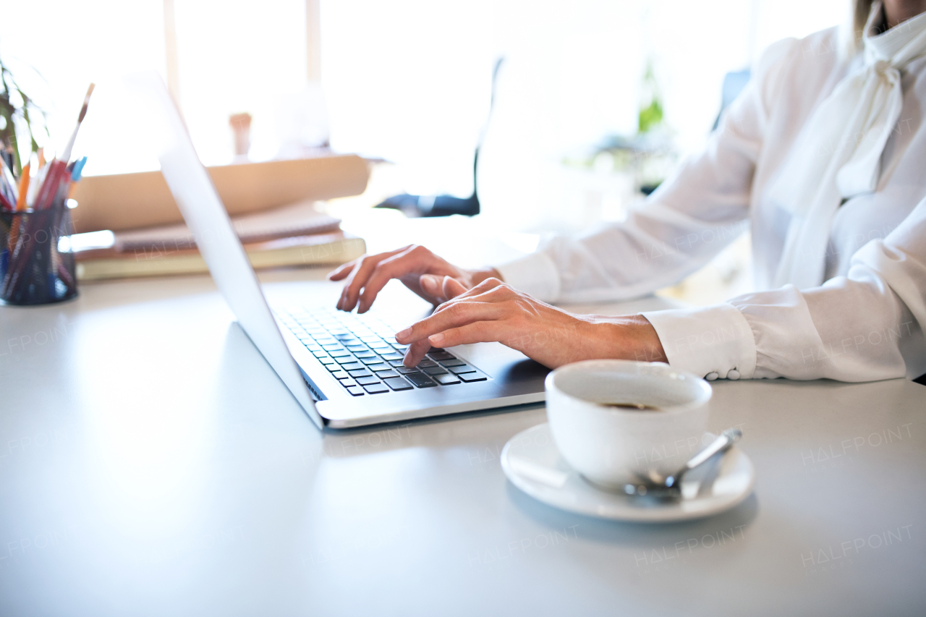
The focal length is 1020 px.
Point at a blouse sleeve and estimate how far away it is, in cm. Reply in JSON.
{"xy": [665, 214], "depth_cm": 126.7}
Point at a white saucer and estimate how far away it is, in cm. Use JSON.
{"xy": [591, 500], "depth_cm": 60.0}
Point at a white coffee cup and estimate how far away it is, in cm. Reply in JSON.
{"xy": [626, 428], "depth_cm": 58.2}
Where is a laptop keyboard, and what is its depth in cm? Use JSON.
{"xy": [370, 353], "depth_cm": 86.4}
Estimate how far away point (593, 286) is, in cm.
115.4
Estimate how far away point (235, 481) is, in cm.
65.7
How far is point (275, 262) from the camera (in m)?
1.270
